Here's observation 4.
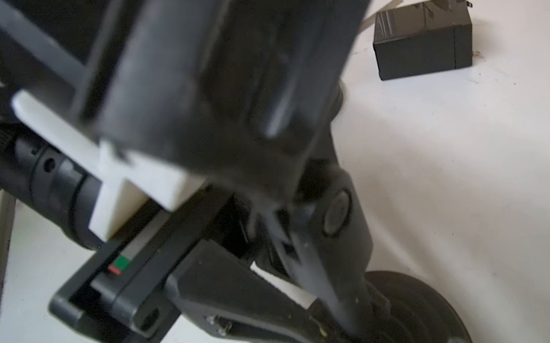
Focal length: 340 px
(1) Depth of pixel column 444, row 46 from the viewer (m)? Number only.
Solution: 0.317
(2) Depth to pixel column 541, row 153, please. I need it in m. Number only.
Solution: 0.226
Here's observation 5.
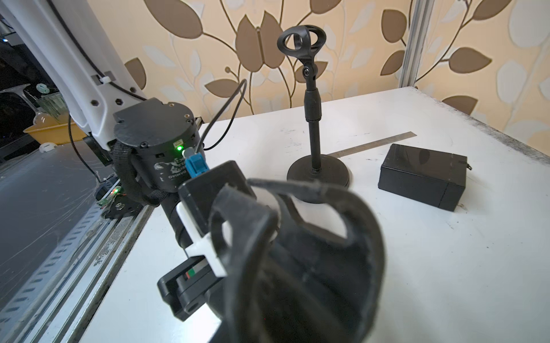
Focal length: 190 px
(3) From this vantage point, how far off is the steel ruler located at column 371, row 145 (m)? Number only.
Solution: 0.412
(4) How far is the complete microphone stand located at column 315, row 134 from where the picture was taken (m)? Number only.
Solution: 0.310
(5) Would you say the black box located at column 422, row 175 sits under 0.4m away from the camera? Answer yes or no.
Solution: Yes.
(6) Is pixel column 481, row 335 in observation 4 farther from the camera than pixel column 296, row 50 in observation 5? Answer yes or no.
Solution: No.
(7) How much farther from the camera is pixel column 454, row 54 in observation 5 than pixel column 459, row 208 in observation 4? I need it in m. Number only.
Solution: 0.248
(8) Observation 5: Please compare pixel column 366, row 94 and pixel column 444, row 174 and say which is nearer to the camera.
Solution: pixel column 444, row 174
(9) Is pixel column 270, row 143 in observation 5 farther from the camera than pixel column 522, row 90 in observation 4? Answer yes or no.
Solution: Yes.
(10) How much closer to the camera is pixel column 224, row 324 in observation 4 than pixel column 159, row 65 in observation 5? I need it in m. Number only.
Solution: 0.458
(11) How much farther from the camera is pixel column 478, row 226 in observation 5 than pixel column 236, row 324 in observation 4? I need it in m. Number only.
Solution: 0.104
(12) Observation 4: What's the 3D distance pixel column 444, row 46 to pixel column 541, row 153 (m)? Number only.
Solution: 0.145
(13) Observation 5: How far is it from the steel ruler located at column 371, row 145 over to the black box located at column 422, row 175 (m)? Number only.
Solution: 0.153
